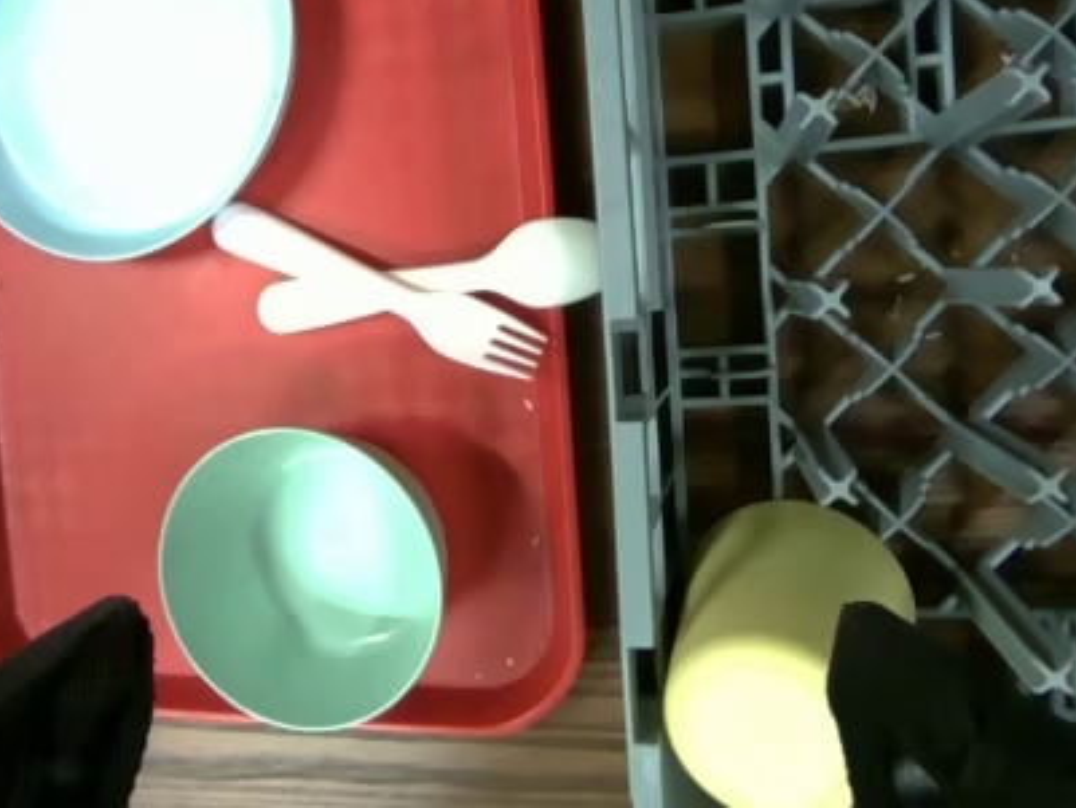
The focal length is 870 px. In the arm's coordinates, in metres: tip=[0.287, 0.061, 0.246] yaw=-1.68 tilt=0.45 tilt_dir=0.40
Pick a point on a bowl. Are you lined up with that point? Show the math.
Bowl: at (301, 535)
Where the gripper would land: (616, 425)
Error right in the image ~ -0.143 m
Error up in the image ~ -0.070 m
Image right, in the arm's axes = (cos(yaw), sin(yaw)) = (cos(-1.68), sin(-1.68)) = (-0.109, -0.994)
Image up, in the arm's axes = (-sin(yaw), cos(yaw)) = (0.994, -0.109)
Move = error right * image right + error up * image up = -0.143 * (-0.109, -0.994) + (-0.070) * (0.994, -0.109) = (-0.054, 0.150) m
Goal = tip + move = (0.287, 0.061) + (-0.054, 0.150) = (0.233, 0.211) m
Length of the move = sqrt((-0.054)**2 + 0.150**2) = 0.159 m
Lined up (within 0.02 m)? 0.159 >= 0.02, so no
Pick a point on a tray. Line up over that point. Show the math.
Tray: at (116, 366)
Where the gripper would land: (616, 425)
Error right in the image ~ -0.239 m
Error up in the image ~ 0.001 m
Image right, in the arm's axes = (cos(yaw), sin(yaw)) = (cos(-1.68), sin(-1.68)) = (-0.109, -0.994)
Image up, in the arm's axes = (-sin(yaw), cos(yaw)) = (0.994, -0.109)
Move = error right * image right + error up * image up = -0.239 * (-0.109, -0.994) + 0.001 * (0.994, -0.109) = (0.027, 0.237) m
Goal = tip + move = (0.287, 0.061) + (0.027, 0.237) = (0.314, 0.298) m
Length of the move = sqrt(0.027**2 + 0.237**2) = 0.239 m
Already lined up (within 0.02 m)? 0.239 >= 0.02, so no
